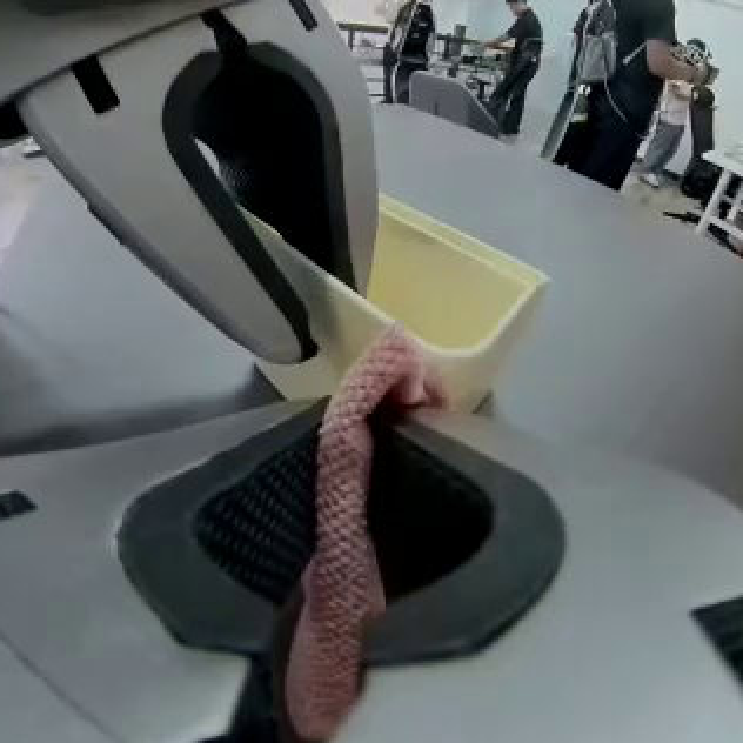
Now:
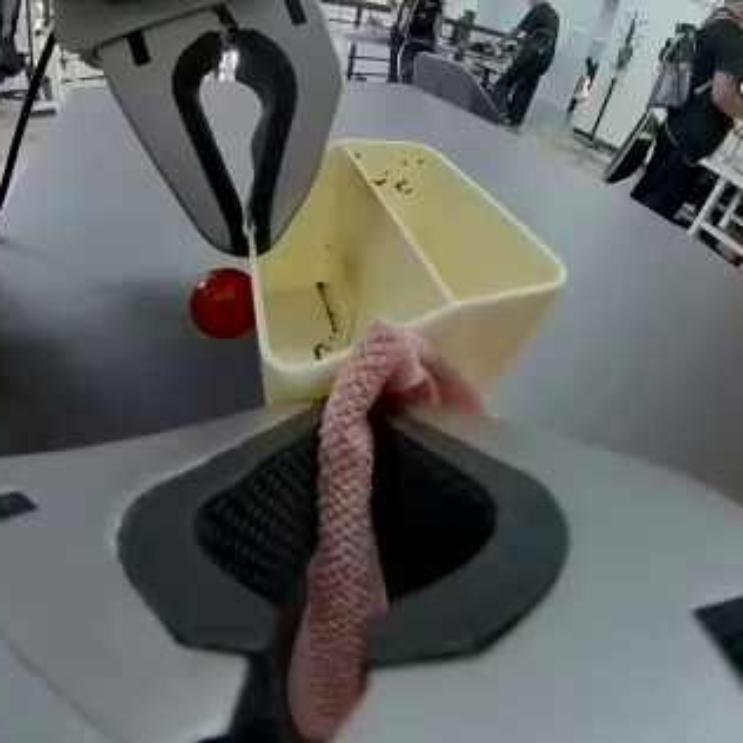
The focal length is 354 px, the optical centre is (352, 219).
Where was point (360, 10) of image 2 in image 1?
[353, 33]
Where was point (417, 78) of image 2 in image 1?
[413, 97]
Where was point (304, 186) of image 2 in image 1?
moved
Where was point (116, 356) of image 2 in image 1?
[117, 414]
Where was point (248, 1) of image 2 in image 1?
moved
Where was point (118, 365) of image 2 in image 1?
[120, 424]
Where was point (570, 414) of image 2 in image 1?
[596, 445]
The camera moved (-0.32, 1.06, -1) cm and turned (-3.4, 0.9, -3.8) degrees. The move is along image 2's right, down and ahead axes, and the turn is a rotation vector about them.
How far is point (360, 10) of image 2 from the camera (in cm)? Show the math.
In image 1: (353, 33)
Lens distortion: too large to triangulate
Depth by eye ≈ 330.5 cm
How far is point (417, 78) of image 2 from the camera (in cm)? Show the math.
In image 1: (413, 97)
Lens distortion: small
With the camera's turn undone = (413, 97) rotated by (3.4, -0.9, 3.8) degrees = (417, 78)
Disparity in x = 417 − 417 = 0 px, too small to triangulate
Depth by eye ≈ 137.9 cm
